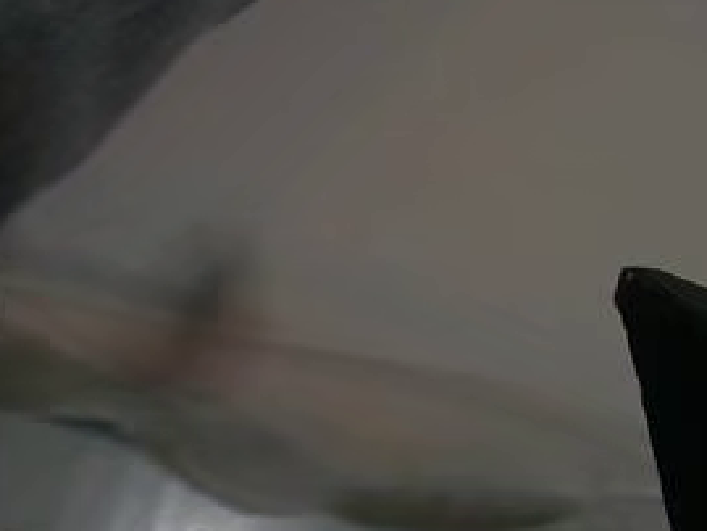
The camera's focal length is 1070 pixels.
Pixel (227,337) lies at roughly 25.1 cm from the camera.
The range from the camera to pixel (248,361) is 25.6 cm.
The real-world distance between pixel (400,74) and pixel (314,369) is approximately 7.3 cm.
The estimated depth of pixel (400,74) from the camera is 25.5 cm.
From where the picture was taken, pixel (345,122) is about 25.1 cm away.
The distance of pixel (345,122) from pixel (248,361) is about 6.1 cm.
